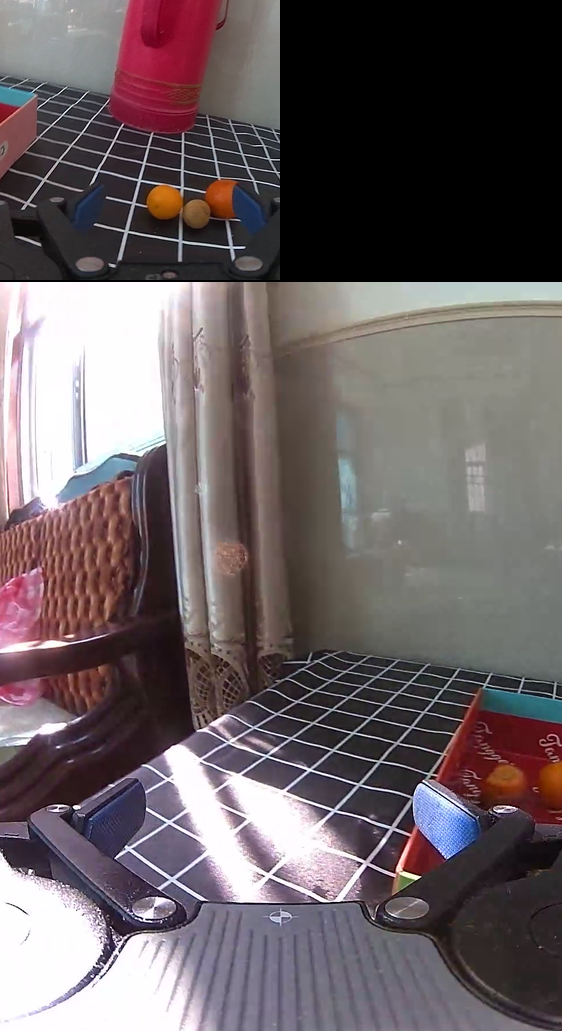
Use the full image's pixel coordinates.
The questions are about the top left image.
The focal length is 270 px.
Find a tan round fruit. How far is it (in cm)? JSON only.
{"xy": [196, 214], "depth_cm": 22.1}
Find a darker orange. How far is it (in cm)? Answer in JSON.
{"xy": [221, 198], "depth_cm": 23.5}
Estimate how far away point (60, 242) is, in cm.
6.4
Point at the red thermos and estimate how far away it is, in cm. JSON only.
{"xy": [173, 23], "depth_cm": 33.8}
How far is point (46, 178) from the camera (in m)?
0.244
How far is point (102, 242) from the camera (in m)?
0.191
